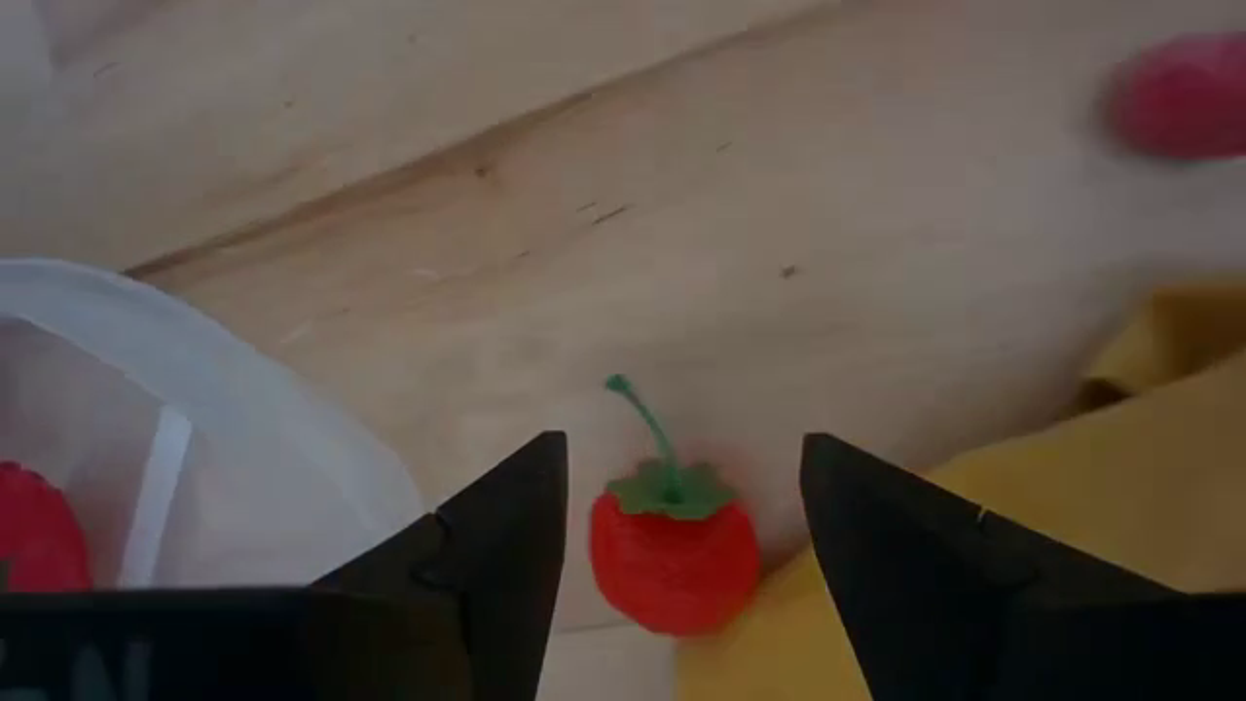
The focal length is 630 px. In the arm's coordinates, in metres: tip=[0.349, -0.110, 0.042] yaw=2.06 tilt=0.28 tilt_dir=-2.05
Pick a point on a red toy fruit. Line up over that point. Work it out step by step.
Red toy fruit: at (672, 538)
Going straight down, the gripper lands at: (701, 408)
Offset right in the image ≈ -0.004 m
Offset up in the image ≈ -0.024 m
Image right, in the arm's axes = (cos(yaw), sin(yaw)) = (cos(2.06), sin(2.06)) = (-0.470, 0.883)
Image up, in the arm's axes = (-sin(yaw), cos(yaw)) = (-0.883, -0.470)
Move = offset right × image right + offset up × image up = -0.004 × (-0.470, 0.883) + (-0.024) × (-0.883, -0.470) = (0.023, 0.008) m
Goal = tip + move = (0.349, -0.110) + (0.023, 0.008) = (0.372, -0.102) m
Length of the move = √(0.023² + 0.008²) = 0.024 m
Lined up to begin with (within 0.02 m)? 0.024 ≥ 0.02, so no
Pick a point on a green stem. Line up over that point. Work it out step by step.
Green stem: at (616, 382)
Going straight down, the gripper lands at: (701, 408)
Offset right in the image ≈ -0.022 m
Offset up in the image ≈ 0.006 m
Image right, in the arm's axes = (cos(yaw), sin(yaw)) = (cos(2.06), sin(2.06)) = (-0.470, 0.883)
Image up, in the arm's axes = (-sin(yaw), cos(yaw)) = (-0.883, -0.470)
Move = offset right × image right + offset up × image up = -0.022 × (-0.470, 0.883) + 0.006 × (-0.883, -0.470) = (0.005, -0.022) m
Goal = tip + move = (0.349, -0.110) + (0.005, -0.022) = (0.354, -0.132) m
Length of the move = √(0.005² + (-0.022)²) = 0.023 m
Lined up to begin with (within 0.02 m)? 0.023 ≥ 0.02, so no
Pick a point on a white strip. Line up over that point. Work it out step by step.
White strip: at (170, 441)
Going straight down, the gripper lands at: (701, 408)
Offset right in the image ≈ -0.169 m
Offset up in the image ≈ -0.017 m
Image right, in the arm's axes = (cos(yaw), sin(yaw)) = (cos(2.06), sin(2.06)) = (-0.470, 0.883)
Image up, in the arm's axes = (-sin(yaw), cos(yaw)) = (-0.883, -0.470)
Move = offset right × image right + offset up × image up = -0.169 × (-0.470, 0.883) + (-0.017) × (-0.883, -0.470) = (0.094, -0.141) m
Goal = tip + move = (0.349, -0.110) + (0.094, -0.141) = (0.443, -0.251) m
Length of the move = √(0.094² + (-0.141)²) = 0.169 m
Lined up to begin with (within 0.02 m)? 0.169 ≥ 0.02, so no
